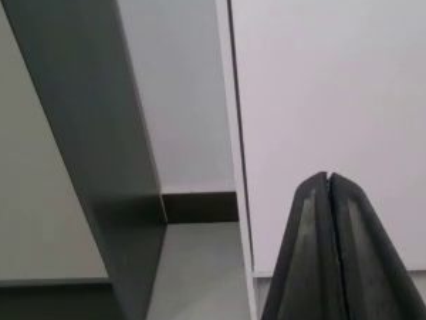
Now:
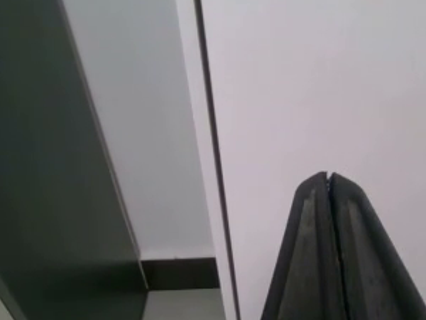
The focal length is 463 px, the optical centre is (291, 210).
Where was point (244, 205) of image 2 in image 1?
[251, 96]
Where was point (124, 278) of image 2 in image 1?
[146, 211]
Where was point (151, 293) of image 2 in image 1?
[169, 226]
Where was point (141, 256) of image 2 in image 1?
[162, 190]
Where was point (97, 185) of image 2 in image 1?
[130, 119]
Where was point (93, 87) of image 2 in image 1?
[127, 38]
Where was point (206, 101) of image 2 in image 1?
[226, 12]
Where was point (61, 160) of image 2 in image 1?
[106, 89]
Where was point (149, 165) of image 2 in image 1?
[171, 107]
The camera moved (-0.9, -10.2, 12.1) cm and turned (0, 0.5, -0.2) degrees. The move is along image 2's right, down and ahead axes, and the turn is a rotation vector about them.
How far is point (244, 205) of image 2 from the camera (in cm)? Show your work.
Same point in image 1: (251, 96)
Lens distortion: small
Corrected for the turn = (251, 96) rotated by (0, -0.5, 0.2) degrees = (247, 96)
Shift in y = 96 - 205 = -109 px
Pixels from centre = 96 - 210 = -114 px
Depth = (focal length * move down - pixels from centre * move ahead) / shift = (463 * (-10.2) - (-114) * 12.1) / (-109) = (-4722.6 - (-1379.4)) / (-109) = -3343.2 / (-109) = 30.7 cm
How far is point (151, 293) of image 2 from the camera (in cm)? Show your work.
Same point in image 1: (169, 226)
Lens distortion: small
Corrected for the turn = (169, 226) rotated by (0, -0.5, 0.2) degrees = (165, 226)
Shift in y = 226 - 293 = -67 px
Pixels from centre = 226 - 210 = 16 px
Depth = (focal length * move down - pixels from centre * move ahead) / shift = (463 * (-10.2) - 16 * 12.1) / (-67) = (-4722.6 - 193.6) / (-67) = -4916.2 / (-67) = 73.4 cm
